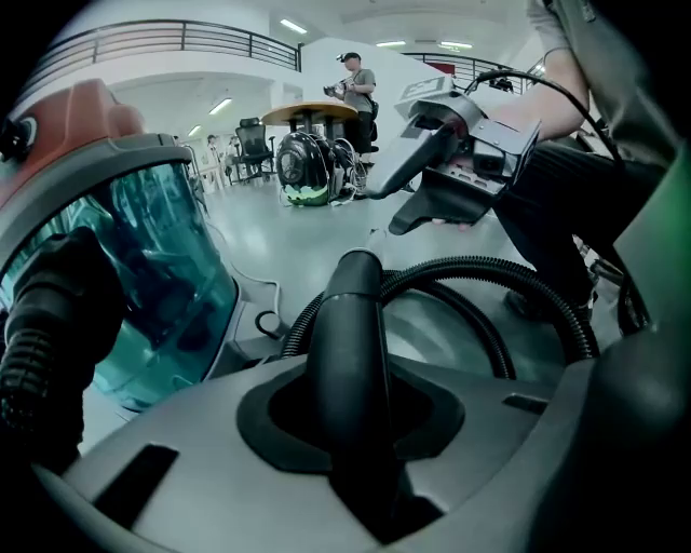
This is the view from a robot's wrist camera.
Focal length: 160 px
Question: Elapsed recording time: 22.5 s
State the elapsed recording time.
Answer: 22.5 s

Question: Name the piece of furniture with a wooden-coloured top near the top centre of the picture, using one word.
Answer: table

Question: Report the depth value at point [401, 324]. (Unit: m)
Answer: 0.305 metres.

Question: Hey, which is nearer the camera, point [474, 365] or the floor at [485, 292]?
Answer: Point [474, 365].

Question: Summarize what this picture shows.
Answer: A fisheye view in a bright indoor room shows vacuum-like equipment in the foreground, a gripper device held by someone on the right, and a person in a cap standing in the background.

Question: Point [435, 244] vs point [418, 133]: how much deeper into the scene is the first in m?
Answer: 0.451 metres.

Question: How far from point [474, 365] is the floor at [485, 292] in m?
Answer: 0.239 metres.

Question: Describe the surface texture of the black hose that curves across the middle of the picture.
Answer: ribbed, with ridges along it

